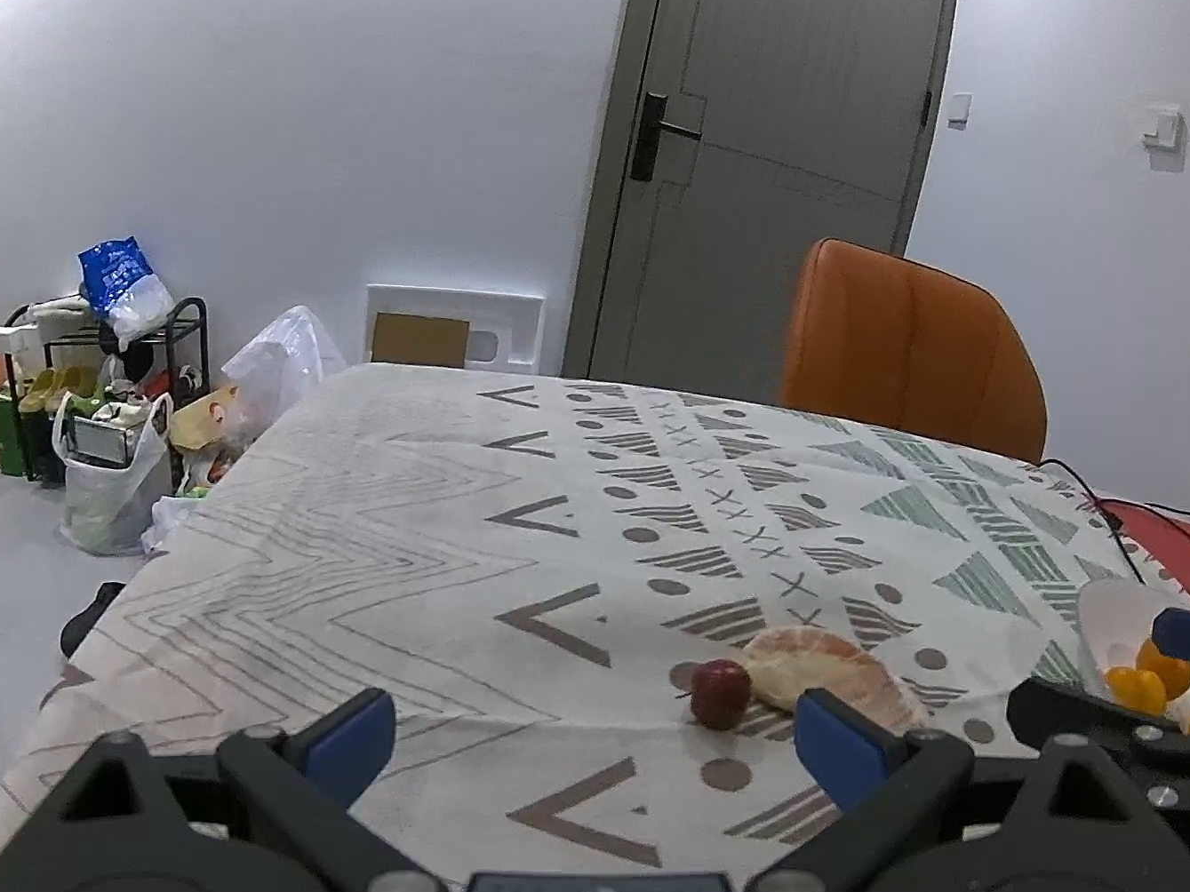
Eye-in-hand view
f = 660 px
the white plate compared to the small dark red fruit, nearer ... the small dark red fruit
the small dark red fruit width across ... 2.1 cm
